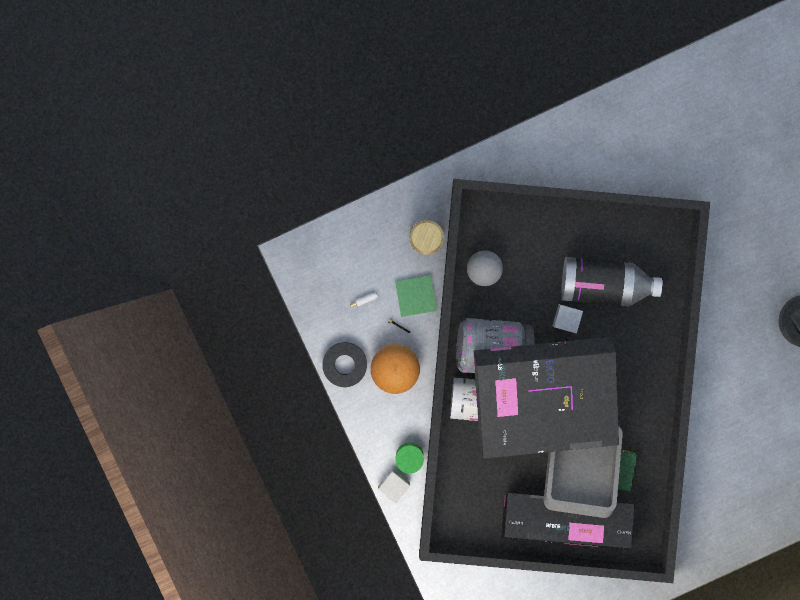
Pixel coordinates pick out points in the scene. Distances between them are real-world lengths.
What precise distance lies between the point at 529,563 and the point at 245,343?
1.07m

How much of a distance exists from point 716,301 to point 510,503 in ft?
1.52

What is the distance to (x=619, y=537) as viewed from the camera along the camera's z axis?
2.94 metres

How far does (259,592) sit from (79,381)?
781mm

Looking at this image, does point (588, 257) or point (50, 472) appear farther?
point (50, 472)

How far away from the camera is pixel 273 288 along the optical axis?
12.554ft

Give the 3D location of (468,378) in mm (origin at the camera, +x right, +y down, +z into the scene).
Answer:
(110, 126, 3010)

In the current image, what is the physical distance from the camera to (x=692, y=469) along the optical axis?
3018 mm

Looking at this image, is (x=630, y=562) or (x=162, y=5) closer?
(x=630, y=562)

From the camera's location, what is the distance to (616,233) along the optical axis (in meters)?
3.00

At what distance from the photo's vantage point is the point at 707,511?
3.02 m

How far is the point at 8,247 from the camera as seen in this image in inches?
150.56

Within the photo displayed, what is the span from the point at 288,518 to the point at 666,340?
1130 mm

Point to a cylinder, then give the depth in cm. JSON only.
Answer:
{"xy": [409, 457], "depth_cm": 297.4}

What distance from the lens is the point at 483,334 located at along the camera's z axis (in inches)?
114.53

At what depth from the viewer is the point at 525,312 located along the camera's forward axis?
3006 mm

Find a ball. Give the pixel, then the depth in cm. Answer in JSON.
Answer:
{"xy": [484, 268], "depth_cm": 294.6}

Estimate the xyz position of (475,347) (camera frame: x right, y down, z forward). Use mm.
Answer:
(116, 73, 2903)
